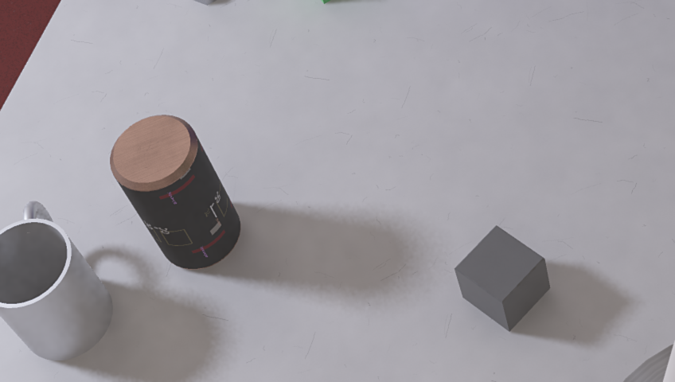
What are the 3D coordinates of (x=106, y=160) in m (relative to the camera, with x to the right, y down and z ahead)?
(-0.193, -0.026, 1.149)

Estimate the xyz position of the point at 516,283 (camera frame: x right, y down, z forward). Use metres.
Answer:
(0.124, 0.064, 0.951)

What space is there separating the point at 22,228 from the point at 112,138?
0.521 ft

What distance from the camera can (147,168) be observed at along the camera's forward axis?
38.50 inches

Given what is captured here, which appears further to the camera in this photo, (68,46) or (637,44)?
(68,46)

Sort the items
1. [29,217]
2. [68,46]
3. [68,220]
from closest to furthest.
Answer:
[29,217] < [68,220] < [68,46]

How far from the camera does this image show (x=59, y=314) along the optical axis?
1.003 meters

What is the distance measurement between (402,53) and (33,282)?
0.352m

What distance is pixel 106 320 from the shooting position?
3.458ft

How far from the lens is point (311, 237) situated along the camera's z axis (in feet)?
3.487

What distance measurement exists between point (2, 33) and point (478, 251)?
69.85 inches

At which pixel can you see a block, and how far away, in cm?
(502,278), 95.6 cm

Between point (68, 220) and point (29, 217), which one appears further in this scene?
point (68, 220)

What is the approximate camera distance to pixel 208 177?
1.005 meters

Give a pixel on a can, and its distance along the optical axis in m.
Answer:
[176,191], 0.980 m

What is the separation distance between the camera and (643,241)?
39.32 inches

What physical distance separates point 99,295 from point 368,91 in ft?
0.901

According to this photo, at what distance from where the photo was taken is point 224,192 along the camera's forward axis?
3.418 feet

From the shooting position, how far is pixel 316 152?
1.106 metres
